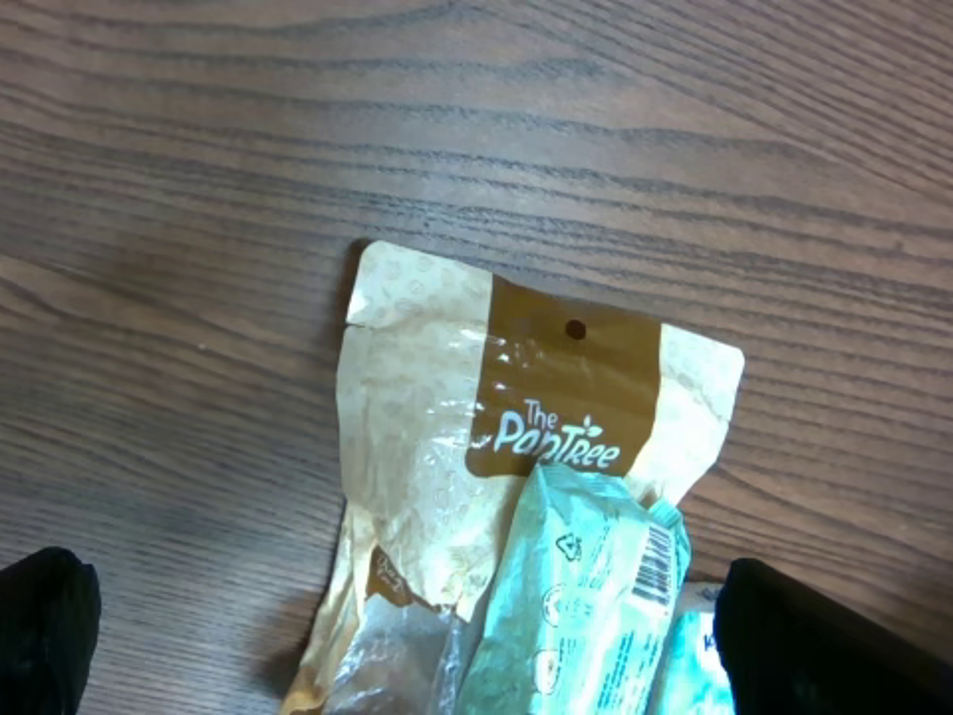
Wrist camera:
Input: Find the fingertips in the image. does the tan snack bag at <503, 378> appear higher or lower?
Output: Higher
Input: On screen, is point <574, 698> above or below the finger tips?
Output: Below
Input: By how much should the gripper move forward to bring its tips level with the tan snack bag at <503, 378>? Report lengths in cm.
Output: 10.7
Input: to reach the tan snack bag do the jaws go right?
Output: Yes
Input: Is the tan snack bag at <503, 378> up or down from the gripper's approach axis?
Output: down
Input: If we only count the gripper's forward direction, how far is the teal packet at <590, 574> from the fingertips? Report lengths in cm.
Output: 8.0
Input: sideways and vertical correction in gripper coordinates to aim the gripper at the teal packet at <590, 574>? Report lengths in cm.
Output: right: 6.0 / down: 7.6
